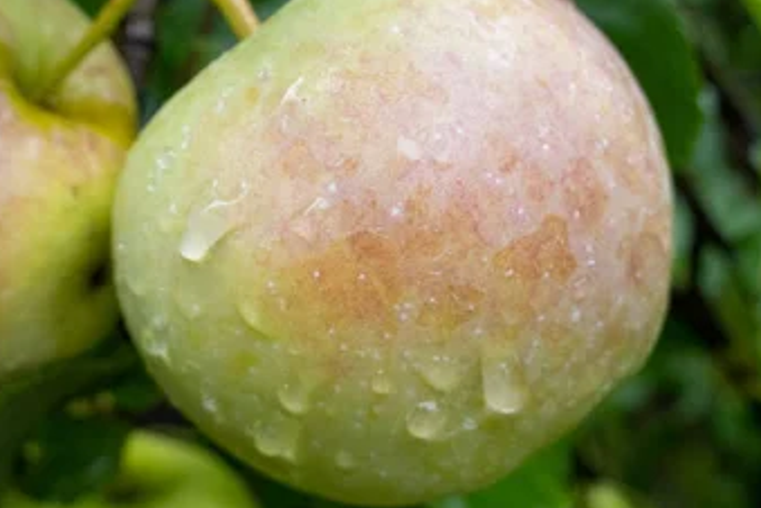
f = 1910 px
The camera sees the spot at <492, 34> at a depth of 22 cm.
Judging by eye, the small unripe apple near <398, 232> is 21 cm from the camera.
Seen from the camera, the spot at <353, 169> lies at a depth of 21 cm.
Going straight from the small unripe apple near <398, 232> to the spot at <250, 297> covers 2 cm.
